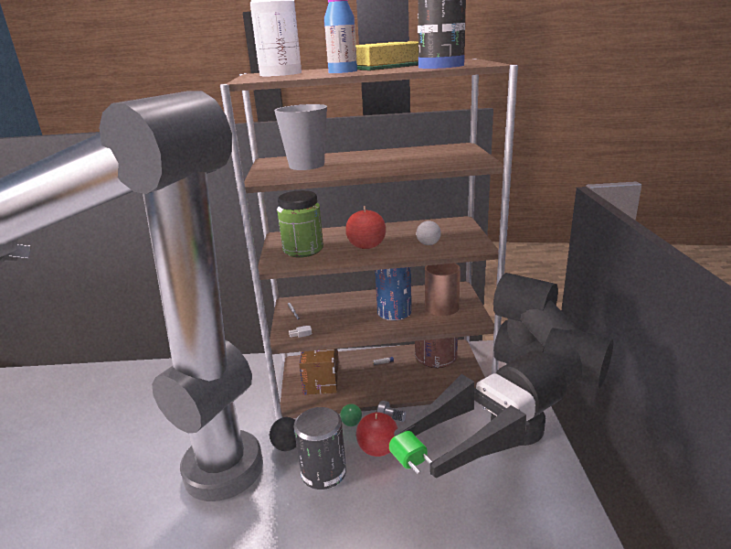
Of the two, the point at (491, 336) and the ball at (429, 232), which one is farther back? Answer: The point at (491, 336).
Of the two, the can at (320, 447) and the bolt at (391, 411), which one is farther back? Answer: The bolt.
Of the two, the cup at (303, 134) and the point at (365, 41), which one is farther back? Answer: The point at (365, 41).
